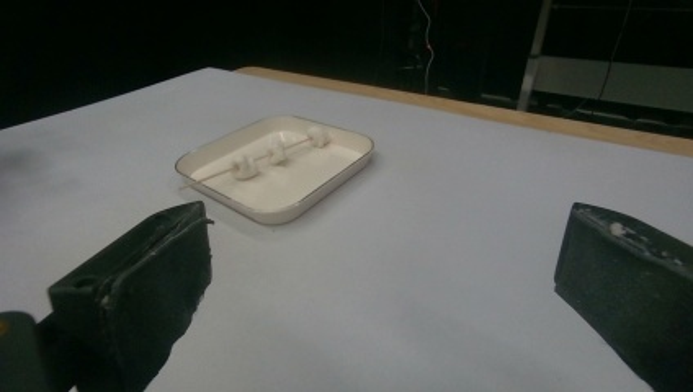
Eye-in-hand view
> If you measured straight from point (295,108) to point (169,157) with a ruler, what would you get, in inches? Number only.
7.0
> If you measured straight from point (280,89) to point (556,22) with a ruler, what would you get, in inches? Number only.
56.4
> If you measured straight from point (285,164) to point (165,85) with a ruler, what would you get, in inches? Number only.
15.0
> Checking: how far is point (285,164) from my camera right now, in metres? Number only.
0.356
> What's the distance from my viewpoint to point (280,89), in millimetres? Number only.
556
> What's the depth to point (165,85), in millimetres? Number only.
603
